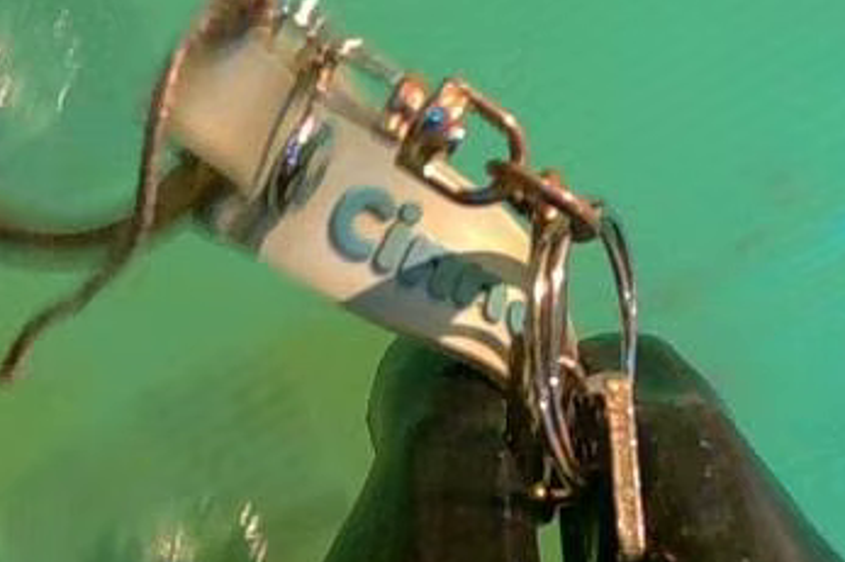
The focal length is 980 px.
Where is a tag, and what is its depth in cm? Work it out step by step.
Pixel: (325, 205)
Opposite edges: (180, 77), (511, 341)
Size in the image = sqrt((511 - 180)^2 + (341 - 77)^2) = 423 px
Real size: about 3.5 cm
Depth = focal length * real size / size in the image = 980 * 3.5 / 423 = 8.1 cm
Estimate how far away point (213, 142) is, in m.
0.079
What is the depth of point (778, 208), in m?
0.127
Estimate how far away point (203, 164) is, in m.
0.080
